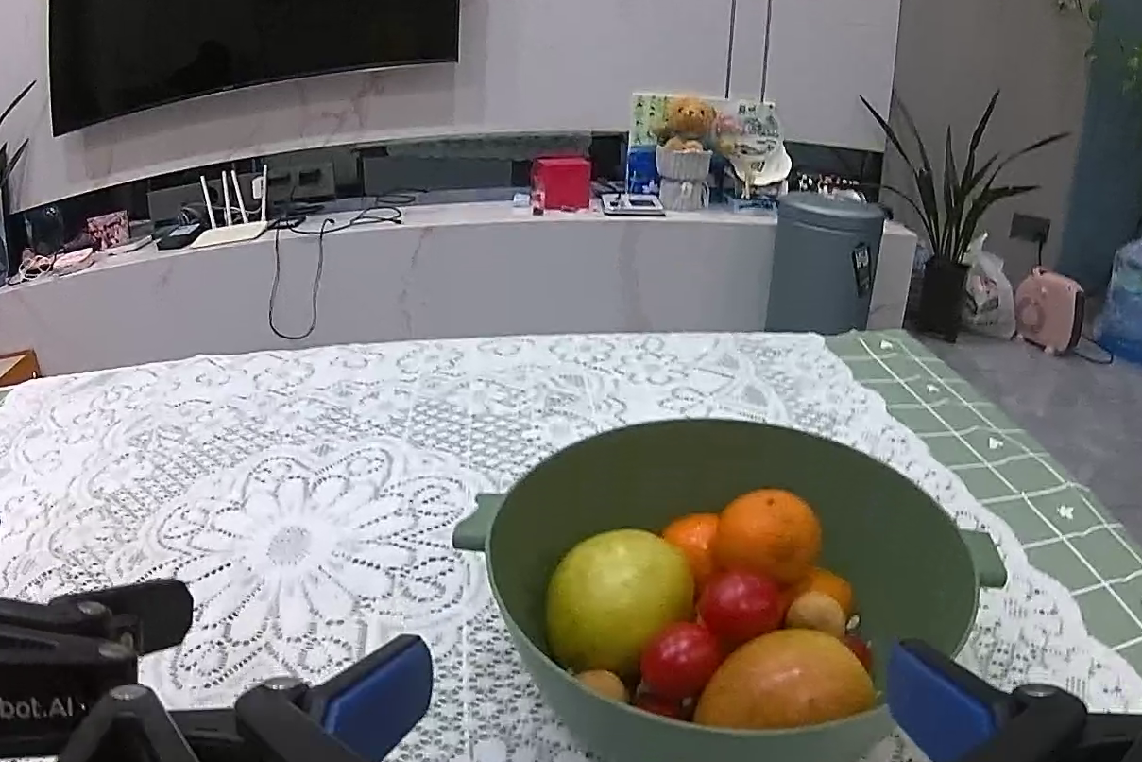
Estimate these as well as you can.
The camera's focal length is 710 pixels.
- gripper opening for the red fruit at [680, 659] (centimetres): 3
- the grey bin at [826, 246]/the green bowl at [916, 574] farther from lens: grey bin
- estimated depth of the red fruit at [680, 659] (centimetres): 27
